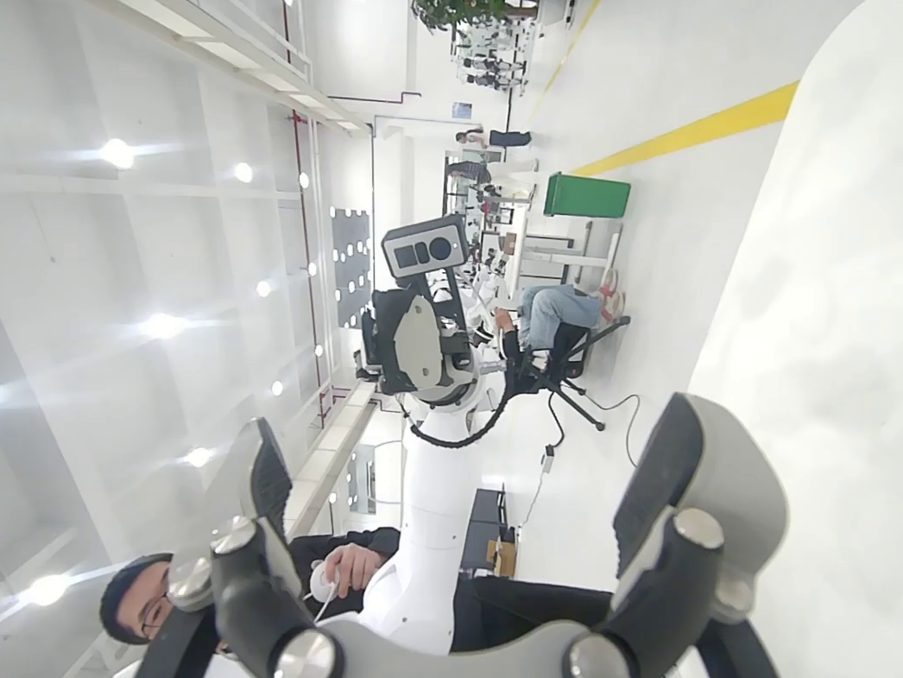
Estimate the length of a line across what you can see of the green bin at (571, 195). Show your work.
Real size ~ 49.6 cm
Edges: (547, 193), (626, 204)
Size in pixels = sqrt((626 - 547)**2 + (204 - 193)**2) = 80 px
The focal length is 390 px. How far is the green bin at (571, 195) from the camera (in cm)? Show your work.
Distance from the camera = focal length * real size / size in pixels = 390 * 49.6 / 80 = 241.8 cm
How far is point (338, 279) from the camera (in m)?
7.130
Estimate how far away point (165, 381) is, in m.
4.555
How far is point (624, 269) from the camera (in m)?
2.296
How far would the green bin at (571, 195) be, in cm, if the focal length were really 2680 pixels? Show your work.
Distance from the camera = focal length * real size / size in pixels = 2680 * 49.6 / 80 = 1661.6 cm
